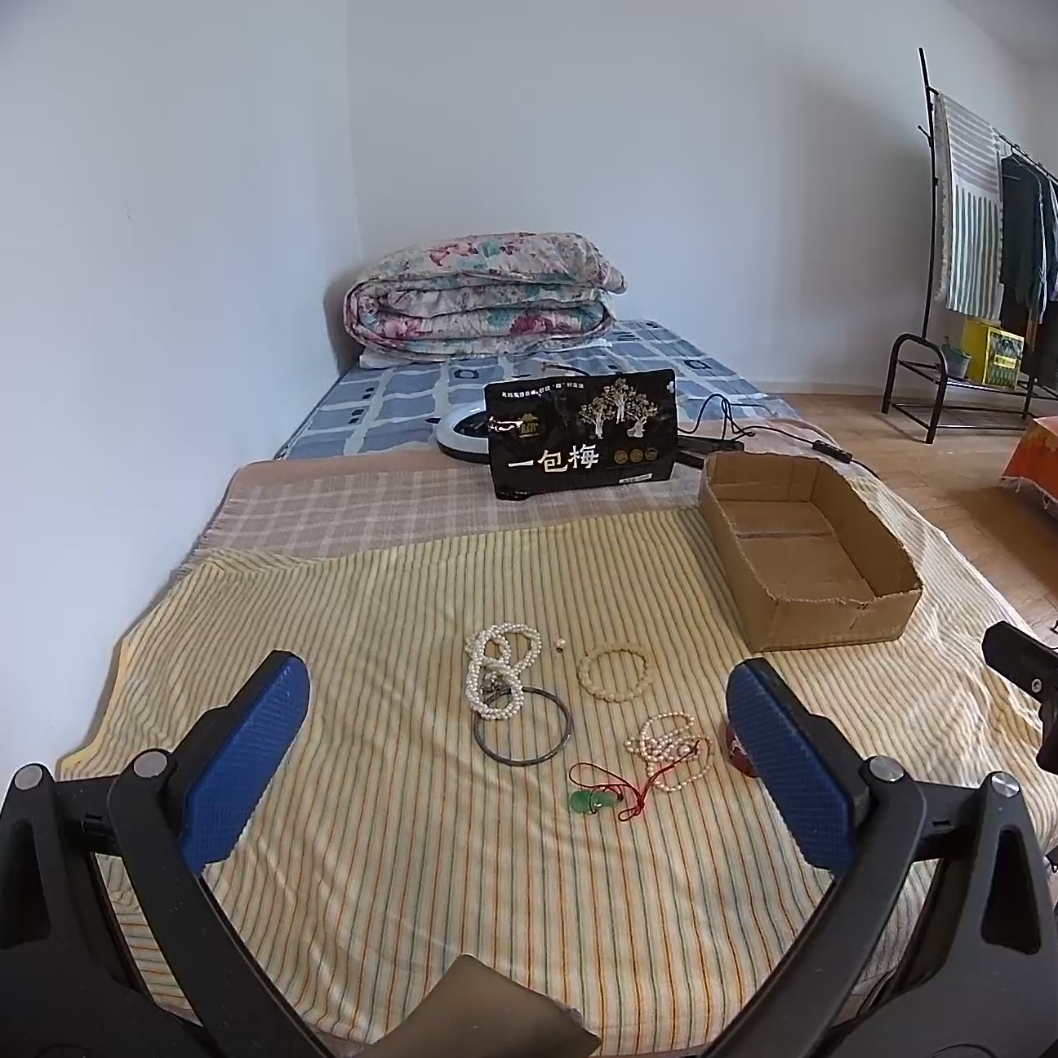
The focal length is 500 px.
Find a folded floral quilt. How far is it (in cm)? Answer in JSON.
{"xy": [478, 299], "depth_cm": 121.6}
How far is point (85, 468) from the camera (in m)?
0.35
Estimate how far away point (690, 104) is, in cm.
127.1
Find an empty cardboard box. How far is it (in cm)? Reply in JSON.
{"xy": [805, 548], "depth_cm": 47.6}
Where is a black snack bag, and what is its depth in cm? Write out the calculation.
Pixel: (584, 446)
Edges: (575, 375), (587, 487)
Span in pixels = sqrt((587 - 575)^2 + (487 - 375)^2) = 113 px
Real span ≈ 13.8 cm
Depth = focal length * real span / span in pixels = 500 * 13.8 / 113 = 61.1 cm
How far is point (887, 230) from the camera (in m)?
1.47
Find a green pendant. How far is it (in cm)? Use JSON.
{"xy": [597, 797], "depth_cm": 28.6}
